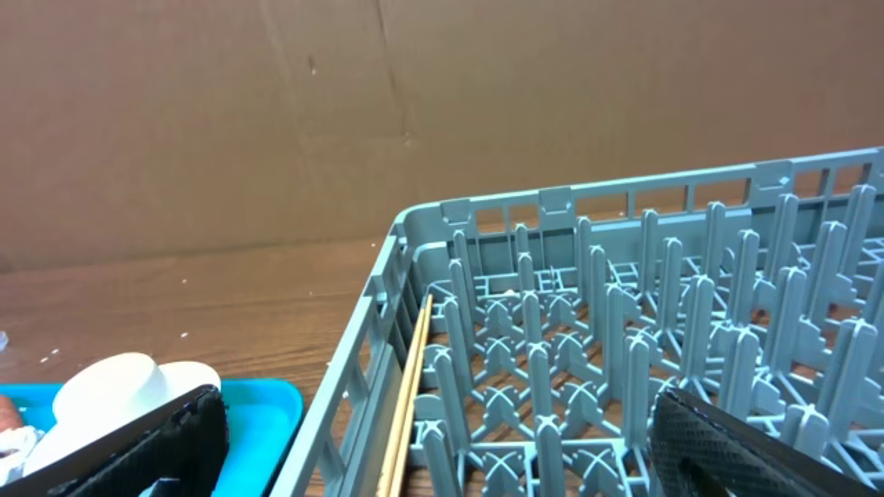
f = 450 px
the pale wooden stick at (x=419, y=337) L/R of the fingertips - Left
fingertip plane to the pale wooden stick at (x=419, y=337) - 9.2 in
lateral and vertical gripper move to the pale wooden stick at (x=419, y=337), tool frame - Left: 0.7 in / down: 5.9 in
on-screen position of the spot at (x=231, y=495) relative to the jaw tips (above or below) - Below
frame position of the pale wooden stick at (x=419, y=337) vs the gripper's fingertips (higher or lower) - Higher
